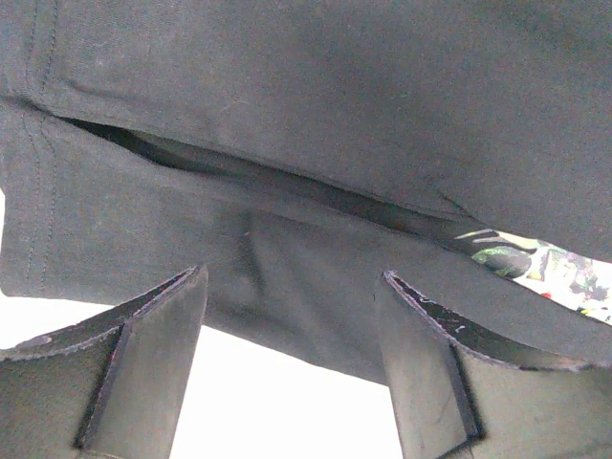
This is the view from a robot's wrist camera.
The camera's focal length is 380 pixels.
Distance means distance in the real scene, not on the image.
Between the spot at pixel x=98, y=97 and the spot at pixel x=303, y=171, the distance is 0.098 m.
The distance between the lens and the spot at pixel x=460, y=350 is 0.071 m.
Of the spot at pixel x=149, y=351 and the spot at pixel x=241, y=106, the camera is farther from the spot at pixel x=241, y=106.
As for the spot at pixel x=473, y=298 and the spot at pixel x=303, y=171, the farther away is the spot at pixel x=473, y=298.
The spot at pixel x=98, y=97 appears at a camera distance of 0.166 m.
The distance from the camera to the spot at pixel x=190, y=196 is 0.186 m.
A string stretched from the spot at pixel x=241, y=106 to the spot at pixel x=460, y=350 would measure 0.137 m.
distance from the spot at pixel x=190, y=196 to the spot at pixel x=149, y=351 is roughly 0.103 m
